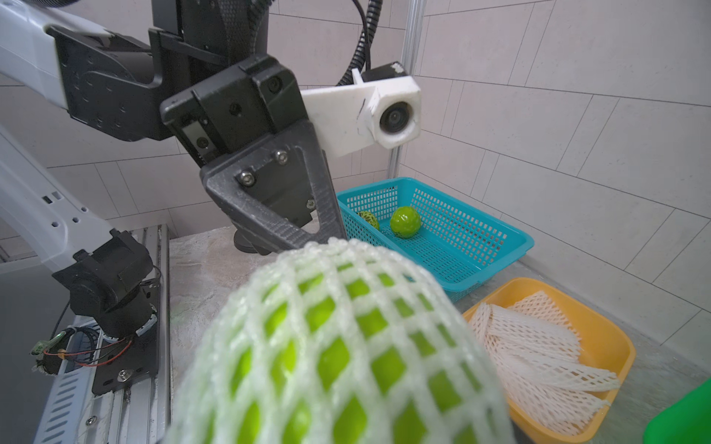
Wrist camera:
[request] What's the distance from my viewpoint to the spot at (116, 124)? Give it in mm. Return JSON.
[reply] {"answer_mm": 179}
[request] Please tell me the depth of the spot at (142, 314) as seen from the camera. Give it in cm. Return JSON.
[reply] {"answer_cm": 39.1}
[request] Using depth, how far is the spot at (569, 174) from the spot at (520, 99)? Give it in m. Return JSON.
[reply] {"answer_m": 0.181}
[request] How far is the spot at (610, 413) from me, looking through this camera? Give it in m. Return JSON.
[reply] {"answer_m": 0.336}
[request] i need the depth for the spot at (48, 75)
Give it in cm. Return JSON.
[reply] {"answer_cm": 17.3}
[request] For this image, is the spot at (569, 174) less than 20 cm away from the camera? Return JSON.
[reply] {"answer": false}
